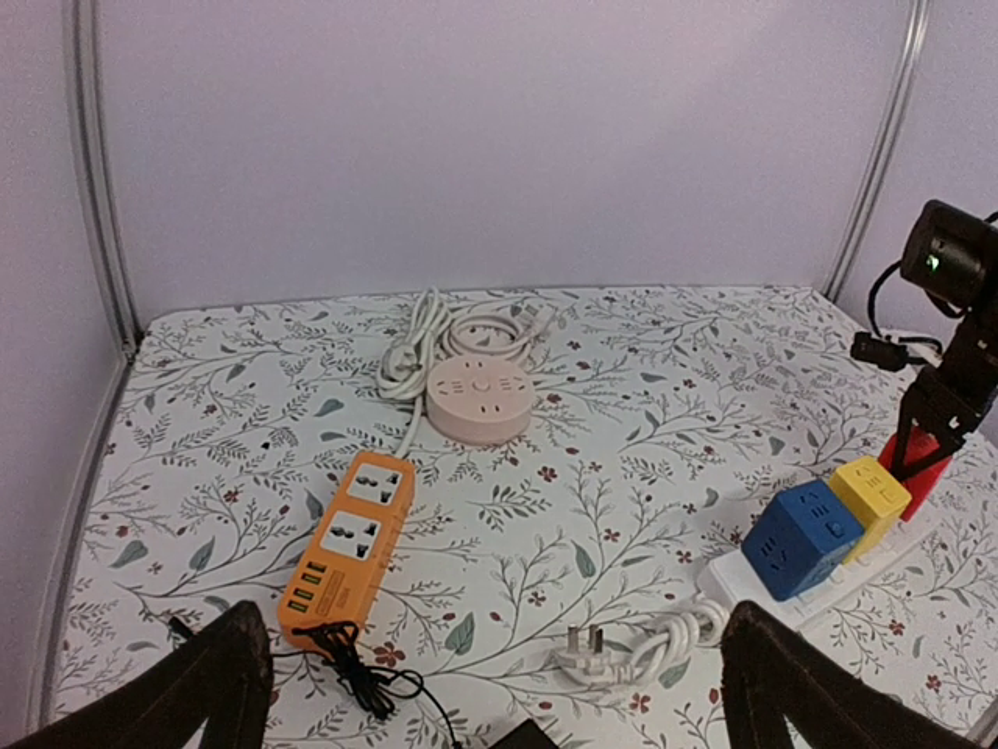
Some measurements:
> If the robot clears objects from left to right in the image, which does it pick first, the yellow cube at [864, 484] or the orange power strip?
the orange power strip
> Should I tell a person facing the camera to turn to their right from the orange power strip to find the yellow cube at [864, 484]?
no
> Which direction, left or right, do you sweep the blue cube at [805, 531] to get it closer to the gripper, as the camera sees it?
left
